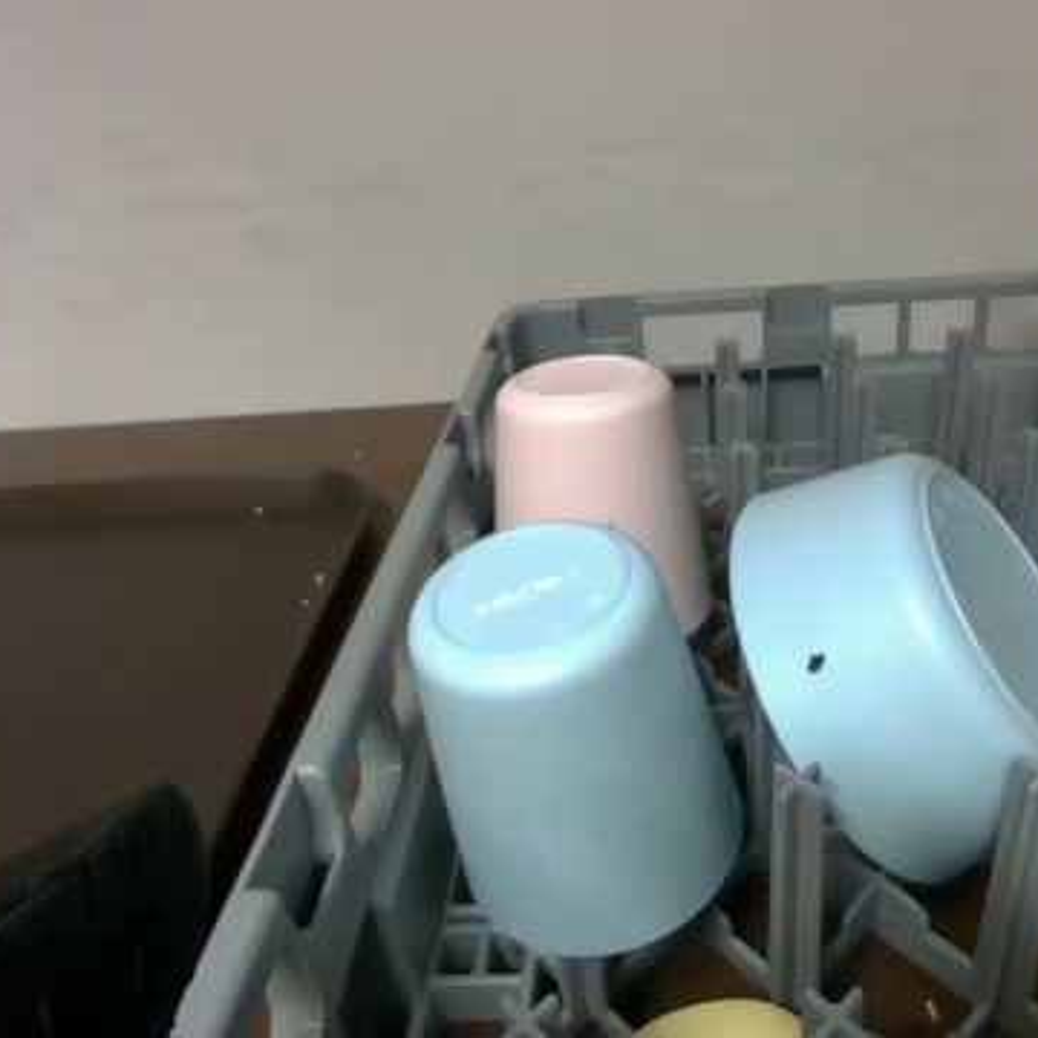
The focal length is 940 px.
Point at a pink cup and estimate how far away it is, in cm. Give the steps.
Pixel: (586, 428)
Edges: (496, 514), (689, 485)
Size in pixels = √((689 - 496)² + (514 - 485)²) = 195 px
Actual size ≈ 6.2 cm
Depth = focal length · actual size / size in pixels = 940 · 6.2 / 195 = 29.9 cm
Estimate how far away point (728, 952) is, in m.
0.256
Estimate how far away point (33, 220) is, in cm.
56.4
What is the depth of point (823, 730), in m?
0.217
